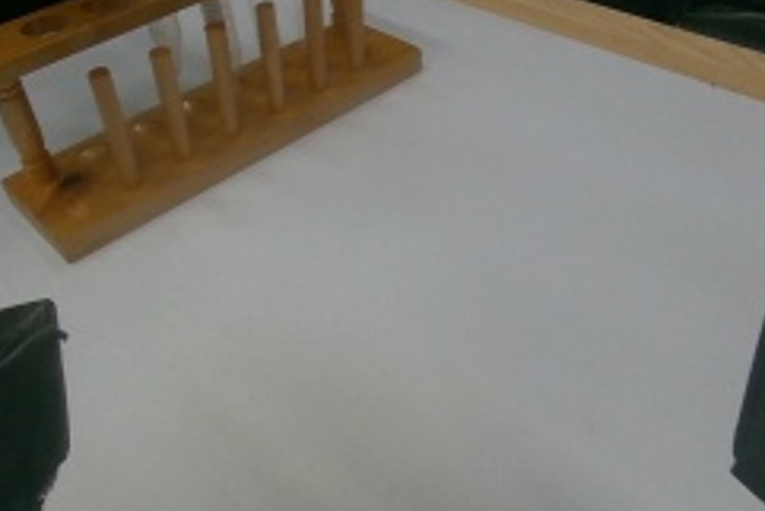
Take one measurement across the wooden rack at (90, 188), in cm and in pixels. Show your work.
True size ≈ 19.7 cm
Opposite edges: (16, 151), (362, 16)
Size in the image = sqrt((362 - 16)^2 + (151 - 16)^2) = 371 px
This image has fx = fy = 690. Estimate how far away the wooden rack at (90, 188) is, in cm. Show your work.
Distance from the camera = focal length * true size / size in the image = 690 * 19.7 / 371 = 36.6 cm
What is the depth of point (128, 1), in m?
0.319
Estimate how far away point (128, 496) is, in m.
0.233
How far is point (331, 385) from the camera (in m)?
0.260
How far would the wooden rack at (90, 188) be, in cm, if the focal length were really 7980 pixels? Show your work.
Distance from the camera = focal length * true size / size in the image = 7980 * 19.7 / 371 = 423.7 cm
